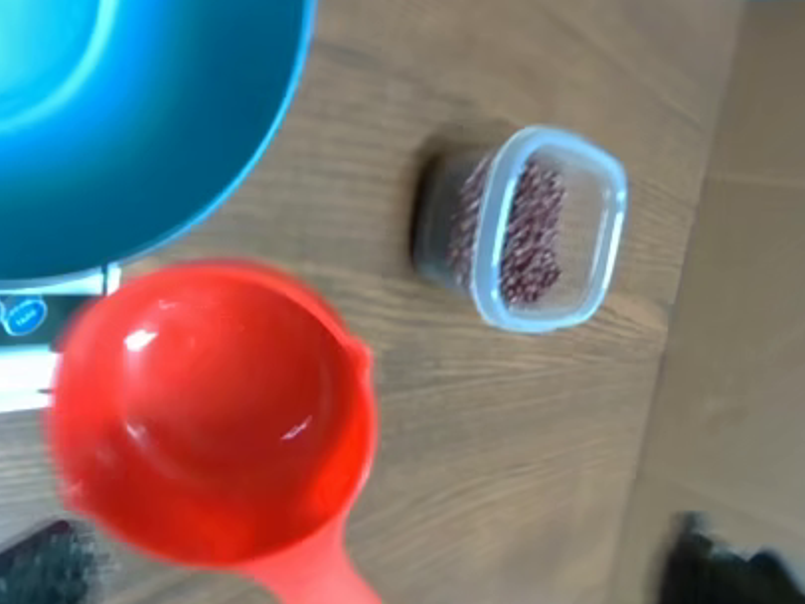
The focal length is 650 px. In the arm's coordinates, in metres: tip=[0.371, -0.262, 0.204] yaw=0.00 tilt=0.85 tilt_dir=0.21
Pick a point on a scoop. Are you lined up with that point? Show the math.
Scoop: at (211, 418)
Going straight down, the gripper lands at: (142, 420)
Offset right in the picture ≈ 0.013 m
Offset up in the picture ≈ -0.001 m
Picture right, in the arm's axes = (cos(yaw), sin(yaw)) = (cos(0.00), sin(0.00)) = (1.000, 0.000)
Picture up, in the arm's axes = (-sin(yaw), cos(yaw)) = (0.000, 1.000)
Move = offset right * picture right + offset up * picture up = 0.013 * (1.000, 0.000) + (-0.001) * (0.000, 1.000) = (0.013, -0.001) m
Target = tip + move = (0.371, -0.262) + (0.013, -0.001) = (0.384, -0.263) m
Distance to move = sqrt(0.013^2 + (-0.001)^2) = 0.013 m
Lined up (within 0.02 m)? 0.013 < 0.02, so yes
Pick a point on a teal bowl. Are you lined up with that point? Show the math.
Teal bowl: at (12, 120)
Going straight down, the gripper lands at: (142, 420)
Offset right in the picture ≈ 0.018 m (as if seen from straight overhead; perspective puts the point's pixel left of the landing spot)
Offset up in the picture ≈ 0.063 m
Picture right, in the arm's axes = (cos(yaw), sin(yaw)) = (cos(0.00), sin(0.00)) = (1.000, 0.000)
Picture up, in the arm's axes = (-sin(yaw), cos(yaw)) = (0.000, 1.000)
Move = offset right * picture right + offset up * picture up = 0.018 * (1.000, 0.000) + 0.063 * (0.000, 1.000) = (0.018, 0.063) m
Target = tip + move = (0.371, -0.262) + (0.018, 0.063) = (0.389, -0.199) m
Distance to move = sqrt(0.018^2 + 0.063^2) = 0.066 m
Lined up (within 0.02 m)? 0.066 >= 0.02, so no
